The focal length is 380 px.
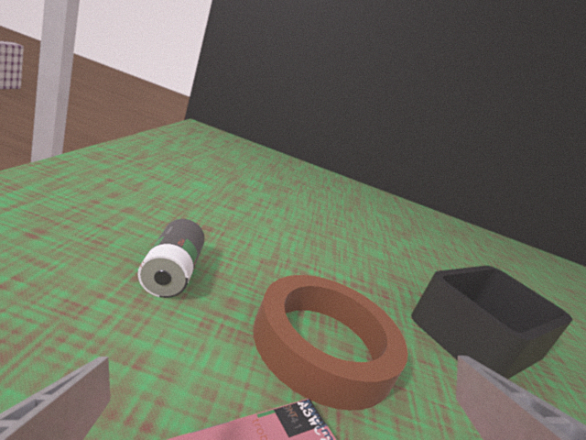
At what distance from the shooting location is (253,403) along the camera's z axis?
0.209 metres

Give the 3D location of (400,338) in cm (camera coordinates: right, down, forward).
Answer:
(7.6, 8.4, 27.1)

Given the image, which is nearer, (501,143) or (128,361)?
(128,361)

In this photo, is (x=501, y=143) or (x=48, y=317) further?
(x=501, y=143)

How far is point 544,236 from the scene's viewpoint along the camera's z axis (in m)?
0.763

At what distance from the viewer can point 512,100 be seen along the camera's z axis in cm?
68.5

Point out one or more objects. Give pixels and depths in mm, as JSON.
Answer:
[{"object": "tray", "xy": [480, 327], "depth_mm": 300}, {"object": "battery", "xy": [172, 258], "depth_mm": 249}]

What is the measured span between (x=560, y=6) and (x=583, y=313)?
49.3 centimetres

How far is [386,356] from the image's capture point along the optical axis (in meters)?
0.247

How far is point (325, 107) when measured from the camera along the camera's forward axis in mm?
727

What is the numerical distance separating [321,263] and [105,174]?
246 millimetres

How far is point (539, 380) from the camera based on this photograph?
32.9 centimetres

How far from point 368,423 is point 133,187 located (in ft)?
1.029

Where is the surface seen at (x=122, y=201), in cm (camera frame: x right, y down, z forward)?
(-16.3, -1.8, 36.4)

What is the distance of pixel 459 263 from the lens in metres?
0.531

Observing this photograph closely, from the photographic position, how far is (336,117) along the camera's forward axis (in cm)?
73.1

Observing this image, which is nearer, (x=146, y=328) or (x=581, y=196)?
(x=146, y=328)

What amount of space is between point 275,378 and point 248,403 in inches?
1.06
